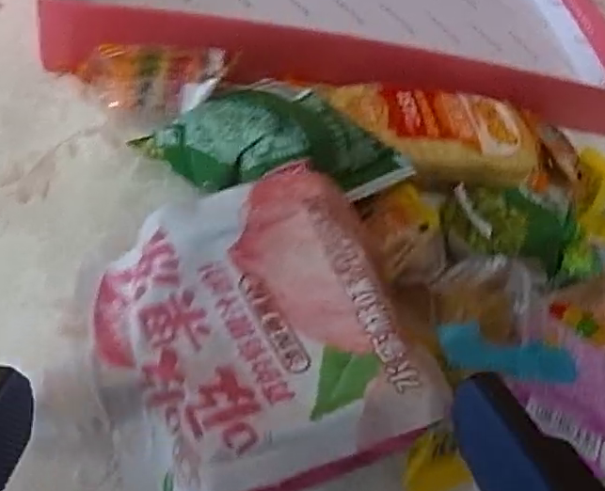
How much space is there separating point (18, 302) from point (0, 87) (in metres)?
0.08

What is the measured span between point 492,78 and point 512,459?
6.80 inches

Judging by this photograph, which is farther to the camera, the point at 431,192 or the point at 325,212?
the point at 431,192

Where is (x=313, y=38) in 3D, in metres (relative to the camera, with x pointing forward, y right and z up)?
(0.191, 0.005, 0.072)

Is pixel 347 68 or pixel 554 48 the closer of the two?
pixel 347 68

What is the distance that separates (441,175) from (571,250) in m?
0.05

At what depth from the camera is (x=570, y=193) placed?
0.21 m

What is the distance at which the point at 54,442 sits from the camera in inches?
5.02

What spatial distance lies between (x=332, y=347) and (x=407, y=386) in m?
0.02

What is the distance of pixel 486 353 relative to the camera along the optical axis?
0.431 ft

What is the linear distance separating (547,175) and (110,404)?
17.6 cm

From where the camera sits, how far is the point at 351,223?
137 millimetres

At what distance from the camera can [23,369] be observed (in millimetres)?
134

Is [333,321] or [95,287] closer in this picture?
[333,321]

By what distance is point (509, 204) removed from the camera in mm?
176

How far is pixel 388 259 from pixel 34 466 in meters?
0.11

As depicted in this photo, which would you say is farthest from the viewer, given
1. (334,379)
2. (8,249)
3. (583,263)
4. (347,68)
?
(347,68)

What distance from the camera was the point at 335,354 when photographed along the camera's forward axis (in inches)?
4.75

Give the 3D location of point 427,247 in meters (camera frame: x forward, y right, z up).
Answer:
(0.162, 0.036, -0.001)

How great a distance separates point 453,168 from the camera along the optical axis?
19.2 centimetres

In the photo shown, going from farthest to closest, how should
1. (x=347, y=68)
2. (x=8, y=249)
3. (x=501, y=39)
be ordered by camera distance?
(x=501, y=39) → (x=347, y=68) → (x=8, y=249)

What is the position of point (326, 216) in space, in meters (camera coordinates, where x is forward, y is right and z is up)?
(0.134, 0.005, 0.007)

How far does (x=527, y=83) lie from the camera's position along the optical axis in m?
0.22
